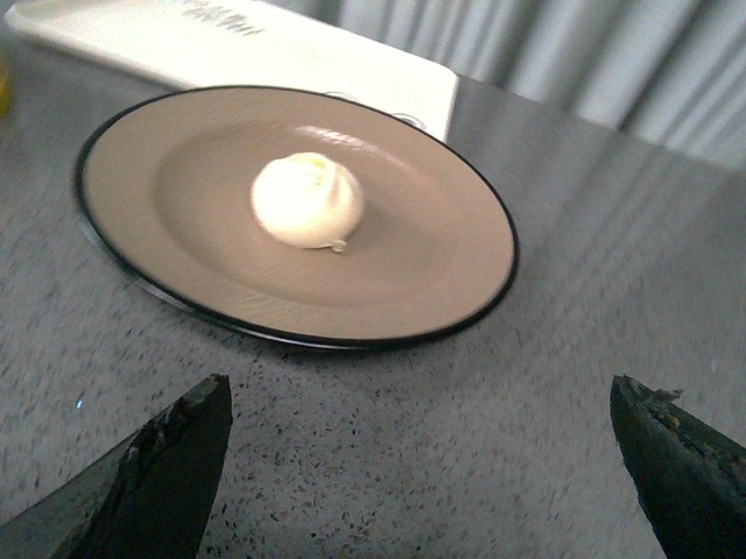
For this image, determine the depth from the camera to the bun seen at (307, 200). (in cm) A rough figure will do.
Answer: 22 cm
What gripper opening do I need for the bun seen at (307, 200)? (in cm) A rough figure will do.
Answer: 6 cm
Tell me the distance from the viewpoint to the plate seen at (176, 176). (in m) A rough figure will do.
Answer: 0.24 m
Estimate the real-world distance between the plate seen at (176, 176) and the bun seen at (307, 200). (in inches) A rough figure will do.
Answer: 3 in
